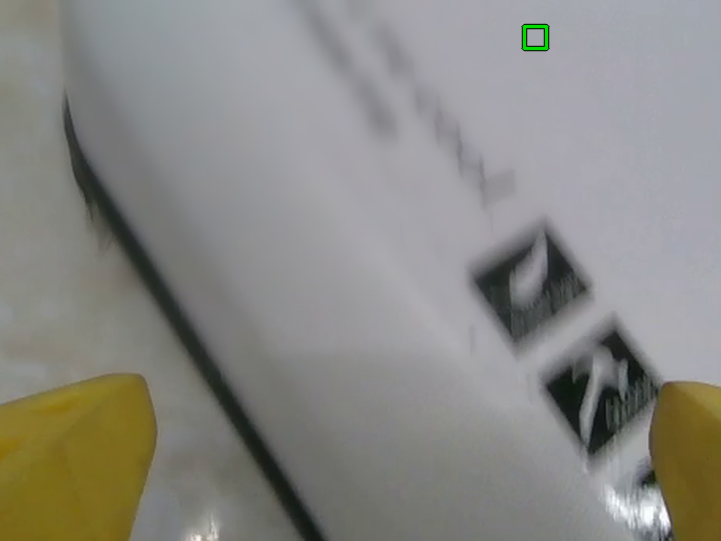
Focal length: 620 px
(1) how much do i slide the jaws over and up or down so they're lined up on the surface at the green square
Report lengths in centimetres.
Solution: right by 3.8, up by 3.1
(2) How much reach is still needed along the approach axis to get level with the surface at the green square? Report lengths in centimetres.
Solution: 11.1
